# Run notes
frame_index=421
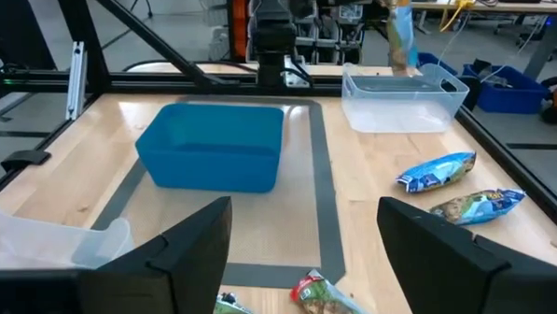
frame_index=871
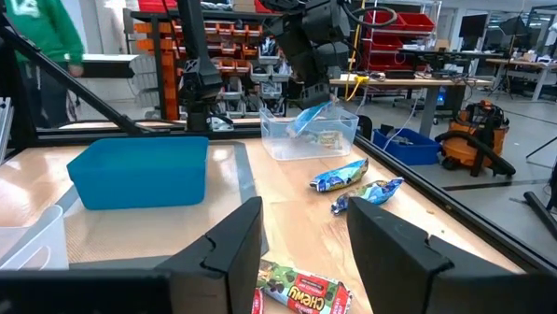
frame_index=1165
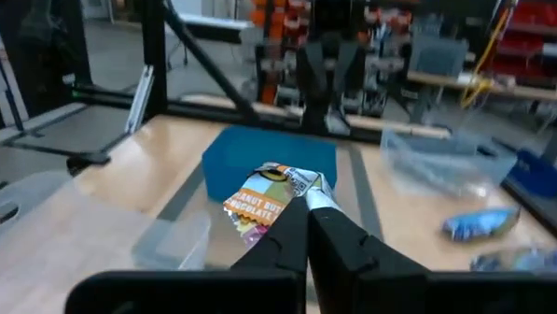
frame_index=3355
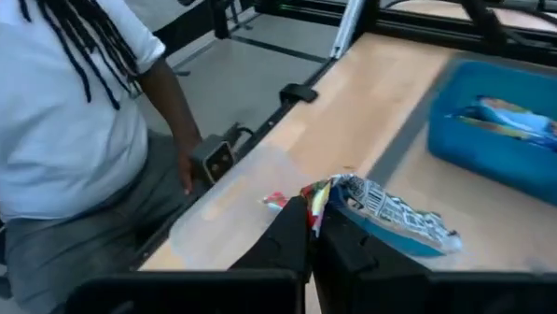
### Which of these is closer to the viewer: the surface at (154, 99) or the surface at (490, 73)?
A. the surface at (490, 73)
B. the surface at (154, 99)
A. the surface at (490, 73)

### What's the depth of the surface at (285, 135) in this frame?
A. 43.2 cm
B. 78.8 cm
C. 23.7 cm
A. 43.2 cm

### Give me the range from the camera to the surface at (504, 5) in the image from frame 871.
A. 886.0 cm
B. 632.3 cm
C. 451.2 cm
C. 451.2 cm

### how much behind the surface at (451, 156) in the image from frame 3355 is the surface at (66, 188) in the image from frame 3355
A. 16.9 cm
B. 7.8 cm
A. 16.9 cm

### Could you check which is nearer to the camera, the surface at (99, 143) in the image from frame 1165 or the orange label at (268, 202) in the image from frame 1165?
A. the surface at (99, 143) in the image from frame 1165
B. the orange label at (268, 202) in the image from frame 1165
B. the orange label at (268, 202) in the image from frame 1165

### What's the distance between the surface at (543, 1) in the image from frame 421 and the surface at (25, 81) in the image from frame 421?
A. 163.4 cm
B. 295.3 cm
B. 295.3 cm

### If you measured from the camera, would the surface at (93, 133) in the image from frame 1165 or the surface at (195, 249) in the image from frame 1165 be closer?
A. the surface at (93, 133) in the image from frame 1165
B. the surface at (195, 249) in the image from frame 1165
B. the surface at (195, 249) in the image from frame 1165

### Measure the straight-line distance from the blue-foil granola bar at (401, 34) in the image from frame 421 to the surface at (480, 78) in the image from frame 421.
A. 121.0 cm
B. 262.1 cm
B. 262.1 cm

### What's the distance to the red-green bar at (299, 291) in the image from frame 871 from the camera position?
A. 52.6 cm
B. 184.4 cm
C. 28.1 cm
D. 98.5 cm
C. 28.1 cm

